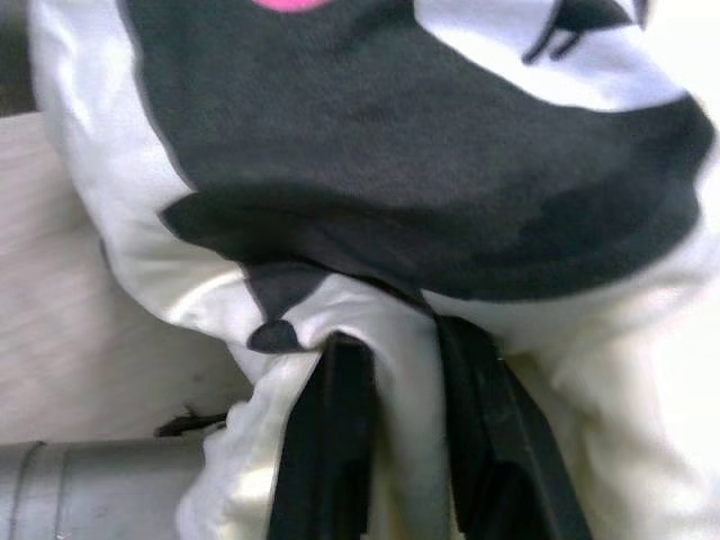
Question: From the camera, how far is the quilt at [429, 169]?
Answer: Approximately 72 millimetres.

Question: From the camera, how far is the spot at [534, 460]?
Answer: Approximately 64 millimetres.

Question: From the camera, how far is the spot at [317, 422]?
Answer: Approximately 69 millimetres.

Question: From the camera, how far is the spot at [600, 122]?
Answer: Approximately 67 millimetres.

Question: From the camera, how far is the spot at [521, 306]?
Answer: Approximately 76 millimetres.

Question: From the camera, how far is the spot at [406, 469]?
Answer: Approximately 77 millimetres.

